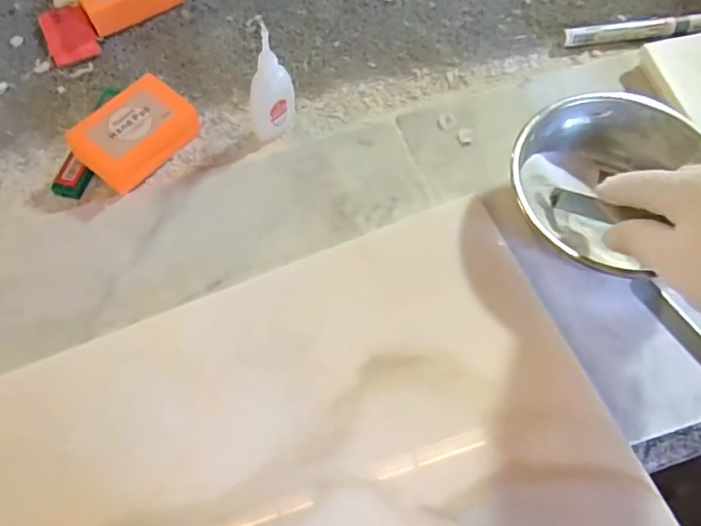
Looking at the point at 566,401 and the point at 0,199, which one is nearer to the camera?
the point at 566,401

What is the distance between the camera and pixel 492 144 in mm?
454

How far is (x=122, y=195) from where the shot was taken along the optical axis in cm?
42.4

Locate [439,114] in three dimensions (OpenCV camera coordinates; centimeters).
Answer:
(7.5, -12.8, 46.9)

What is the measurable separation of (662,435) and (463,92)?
312mm

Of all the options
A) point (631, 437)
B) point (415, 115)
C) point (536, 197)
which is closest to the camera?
point (631, 437)

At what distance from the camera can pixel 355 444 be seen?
344mm

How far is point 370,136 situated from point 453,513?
0.296m

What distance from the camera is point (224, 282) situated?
1.296ft

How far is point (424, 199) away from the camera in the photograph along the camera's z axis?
43.1cm

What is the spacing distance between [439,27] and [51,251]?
15.94 inches

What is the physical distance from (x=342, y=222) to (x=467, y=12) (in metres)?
0.268

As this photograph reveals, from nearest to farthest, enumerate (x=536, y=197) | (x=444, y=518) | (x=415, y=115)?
(x=444, y=518) → (x=536, y=197) → (x=415, y=115)

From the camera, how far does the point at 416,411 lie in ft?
1.145

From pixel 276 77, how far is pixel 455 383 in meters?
0.266

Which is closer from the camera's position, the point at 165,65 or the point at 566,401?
the point at 566,401

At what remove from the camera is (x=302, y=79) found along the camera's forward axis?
0.485 m

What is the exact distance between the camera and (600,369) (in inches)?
14.88

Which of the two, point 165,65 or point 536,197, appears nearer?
point 536,197

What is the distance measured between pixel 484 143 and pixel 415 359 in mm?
200

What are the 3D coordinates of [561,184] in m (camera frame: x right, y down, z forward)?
(0.157, -0.059, 0.414)

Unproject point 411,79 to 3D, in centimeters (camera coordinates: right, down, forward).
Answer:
(5.4, -16.7, 49.4)

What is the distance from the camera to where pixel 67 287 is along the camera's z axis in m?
0.388
